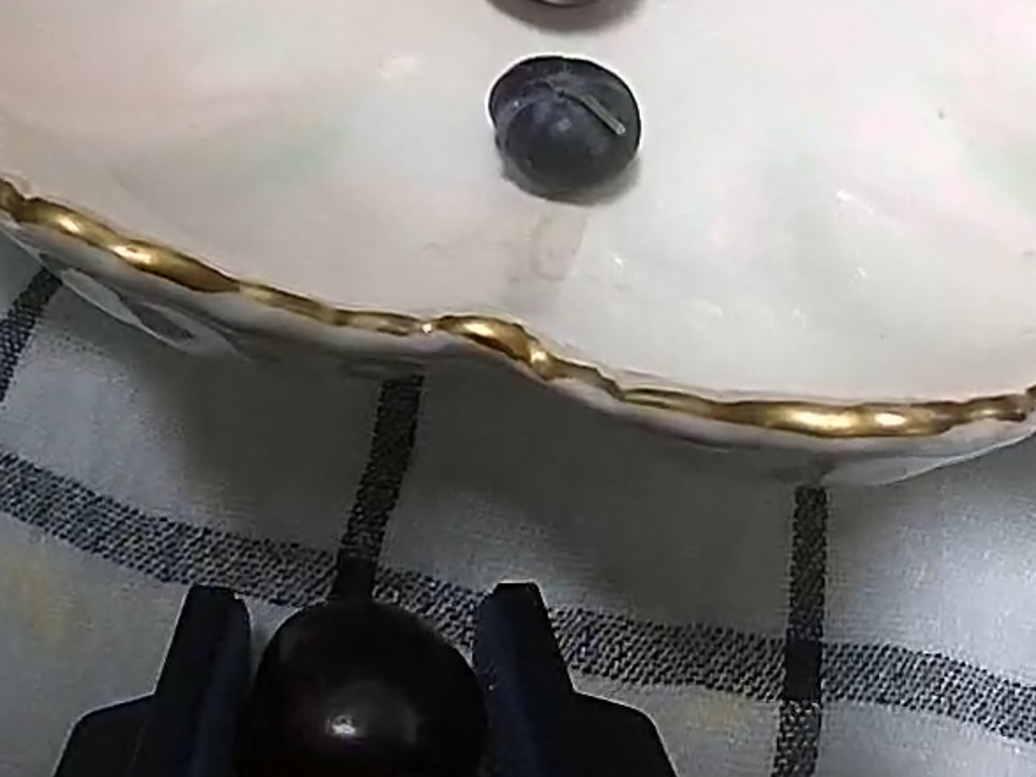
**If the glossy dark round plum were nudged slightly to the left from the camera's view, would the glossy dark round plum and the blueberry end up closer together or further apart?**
further apart

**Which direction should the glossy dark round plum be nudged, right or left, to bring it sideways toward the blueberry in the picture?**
right

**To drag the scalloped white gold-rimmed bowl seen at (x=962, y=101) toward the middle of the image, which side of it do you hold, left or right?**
left

